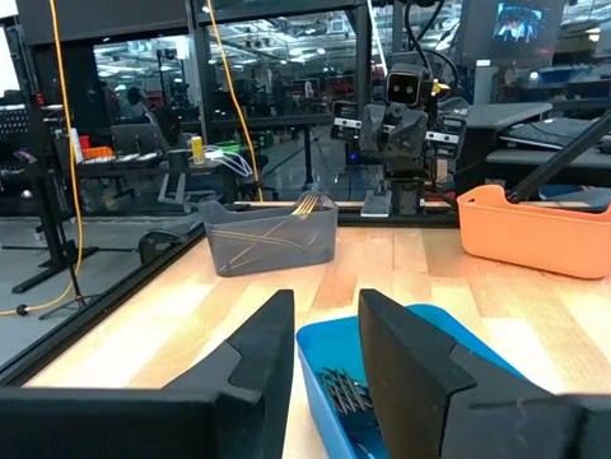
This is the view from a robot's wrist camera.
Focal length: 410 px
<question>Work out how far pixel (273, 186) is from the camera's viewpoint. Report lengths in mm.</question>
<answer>3741</answer>
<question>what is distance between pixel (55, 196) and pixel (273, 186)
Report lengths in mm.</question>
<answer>1754</answer>
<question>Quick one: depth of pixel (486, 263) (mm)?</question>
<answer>589</answer>
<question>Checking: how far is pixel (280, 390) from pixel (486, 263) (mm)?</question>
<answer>577</answer>
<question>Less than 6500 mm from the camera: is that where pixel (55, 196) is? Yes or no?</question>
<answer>Yes.</answer>
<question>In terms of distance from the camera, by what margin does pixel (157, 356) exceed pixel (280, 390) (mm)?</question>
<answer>335</answer>
